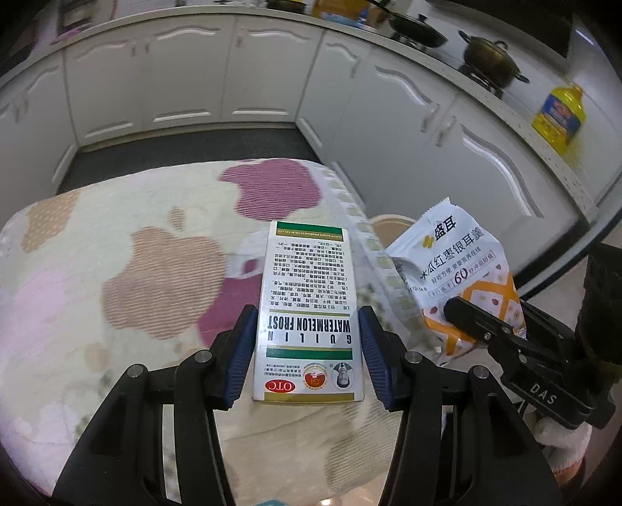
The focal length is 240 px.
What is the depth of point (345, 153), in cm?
97.4
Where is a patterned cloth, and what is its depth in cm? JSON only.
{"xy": [117, 273], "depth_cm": 17.4}
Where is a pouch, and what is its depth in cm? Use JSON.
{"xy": [463, 273], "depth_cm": 14.9}
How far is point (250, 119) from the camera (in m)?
1.220
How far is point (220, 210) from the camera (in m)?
0.249
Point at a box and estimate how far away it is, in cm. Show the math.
Location: (309, 311)
Endpoints: (258, 311), (358, 313)
Apparent size = √((358 - 258)² + (313 - 311)²) = 100 px
Actual size ≈ 4.9 cm
Distance from the camera = focal length × actual size / apparent size = 240 × 4.9 / 100 = 11.8 cm
